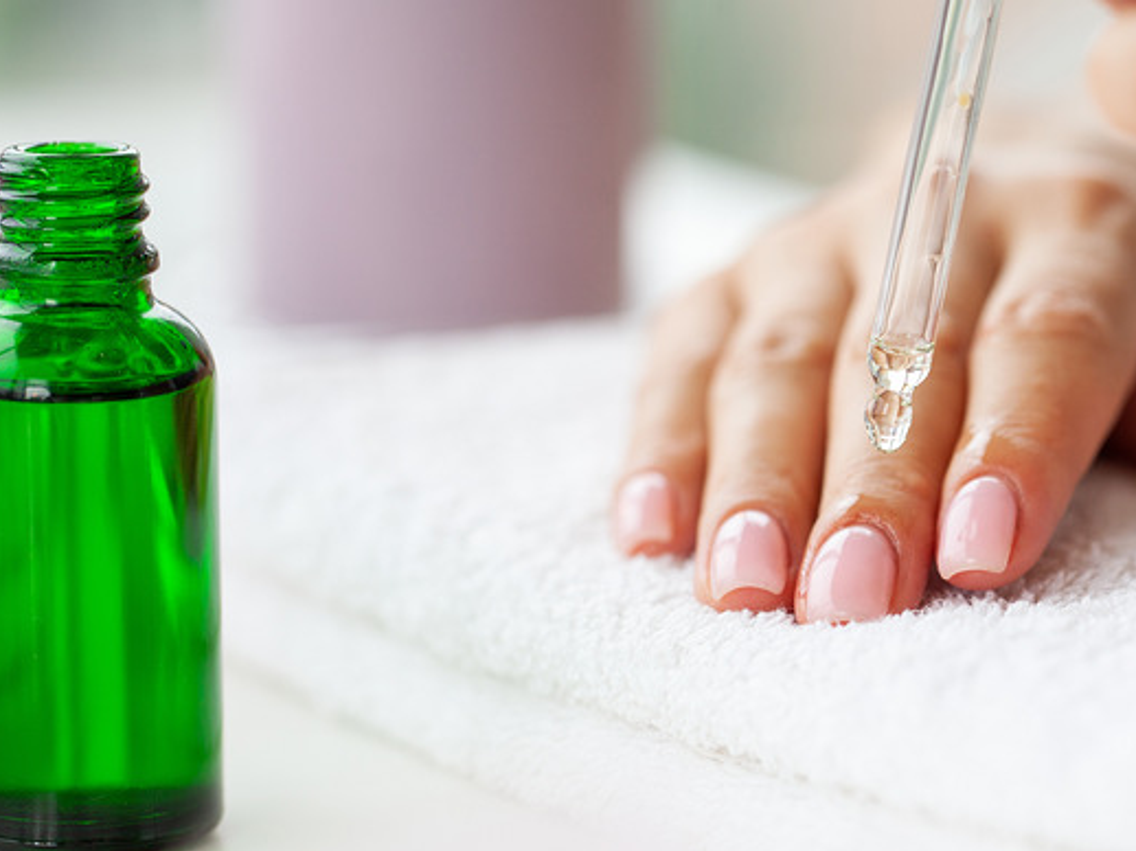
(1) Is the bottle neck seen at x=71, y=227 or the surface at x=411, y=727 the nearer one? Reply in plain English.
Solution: The bottle neck seen at x=71, y=227.
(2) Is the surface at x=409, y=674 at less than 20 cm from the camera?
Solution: No
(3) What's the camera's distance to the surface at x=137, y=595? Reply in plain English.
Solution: It's roughly 31.3 cm from the lens.
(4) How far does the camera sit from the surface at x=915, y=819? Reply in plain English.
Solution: I'd say 30.1 cm.
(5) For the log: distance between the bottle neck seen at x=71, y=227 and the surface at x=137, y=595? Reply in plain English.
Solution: The distance is about 4.2 cm.
